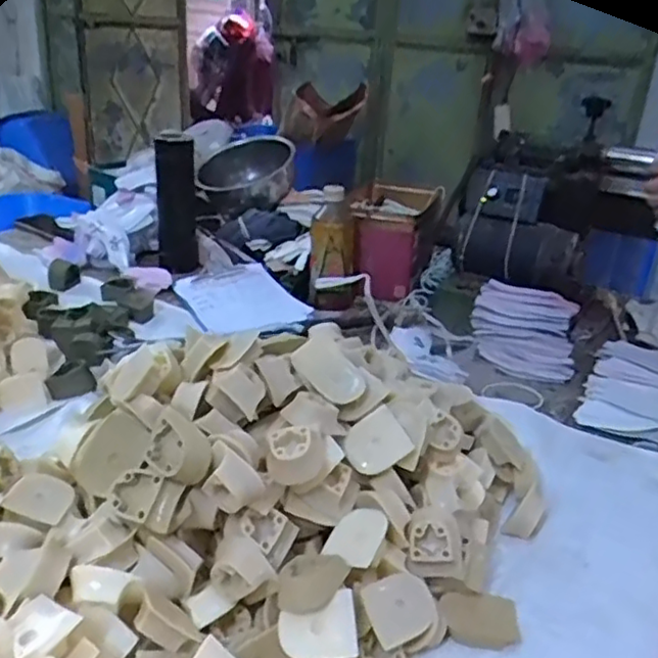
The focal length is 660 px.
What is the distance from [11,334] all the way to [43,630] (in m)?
0.500

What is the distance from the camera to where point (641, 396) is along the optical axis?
0.765m

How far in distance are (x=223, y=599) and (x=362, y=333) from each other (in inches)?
19.45

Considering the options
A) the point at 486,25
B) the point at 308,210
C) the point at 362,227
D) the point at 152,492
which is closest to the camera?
the point at 152,492

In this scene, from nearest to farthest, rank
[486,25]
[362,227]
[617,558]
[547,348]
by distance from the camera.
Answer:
[617,558] → [547,348] → [362,227] → [486,25]

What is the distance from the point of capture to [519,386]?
2.697 ft

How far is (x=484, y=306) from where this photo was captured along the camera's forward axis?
2.871ft

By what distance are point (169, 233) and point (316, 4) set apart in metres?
1.741

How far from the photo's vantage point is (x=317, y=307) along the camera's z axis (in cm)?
98.6

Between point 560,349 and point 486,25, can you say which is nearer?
point 560,349

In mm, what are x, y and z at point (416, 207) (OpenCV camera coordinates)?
(159, -221, 1208)

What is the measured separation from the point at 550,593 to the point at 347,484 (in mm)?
187

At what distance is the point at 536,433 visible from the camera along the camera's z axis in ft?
2.327

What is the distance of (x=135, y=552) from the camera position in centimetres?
46.4

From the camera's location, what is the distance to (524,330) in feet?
2.772

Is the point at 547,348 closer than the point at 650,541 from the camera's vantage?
No

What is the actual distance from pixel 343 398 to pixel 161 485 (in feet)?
0.517

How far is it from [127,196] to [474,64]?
1288 millimetres

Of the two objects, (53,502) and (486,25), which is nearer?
(53,502)

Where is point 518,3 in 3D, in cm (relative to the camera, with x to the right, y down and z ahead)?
(58.5, -100.5, 204.3)

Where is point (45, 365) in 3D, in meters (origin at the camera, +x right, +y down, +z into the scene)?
(-0.335, 0.043, 0.782)

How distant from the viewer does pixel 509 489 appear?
24.23 inches

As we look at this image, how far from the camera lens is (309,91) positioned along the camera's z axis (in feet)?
7.727
